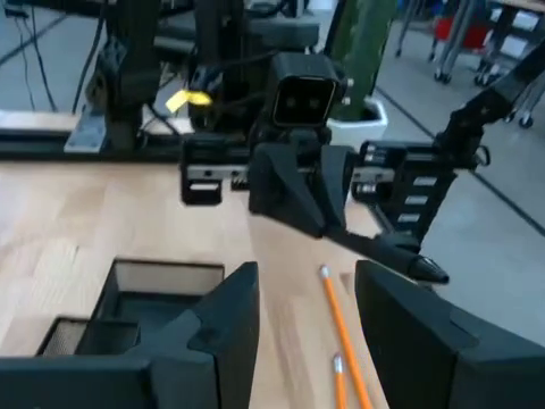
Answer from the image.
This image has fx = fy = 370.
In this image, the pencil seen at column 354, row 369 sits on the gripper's right.
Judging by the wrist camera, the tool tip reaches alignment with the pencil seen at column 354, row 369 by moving down.
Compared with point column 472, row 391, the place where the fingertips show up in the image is higher.
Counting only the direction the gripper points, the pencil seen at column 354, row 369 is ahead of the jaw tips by 16.2 cm.
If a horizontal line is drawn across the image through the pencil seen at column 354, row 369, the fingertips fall above it.
